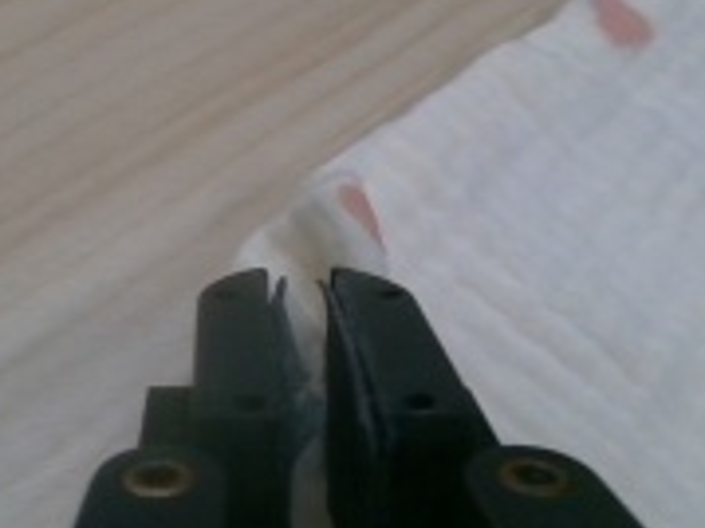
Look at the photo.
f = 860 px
The spot at (368, 1) sits 0.16 m from the camera.
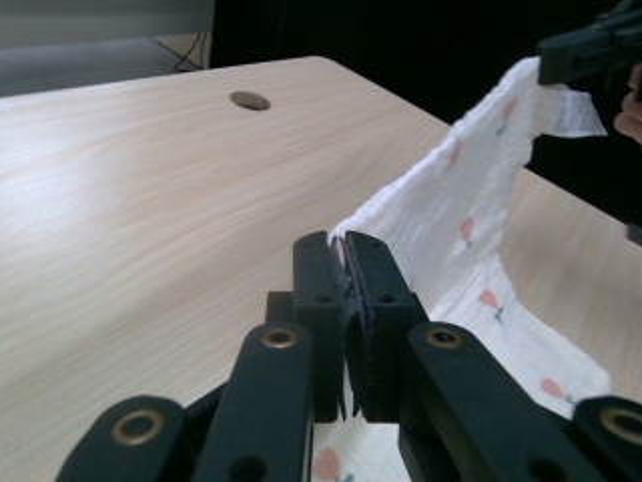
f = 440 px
The spot at (95, 21) sits 1.35 m from the camera.
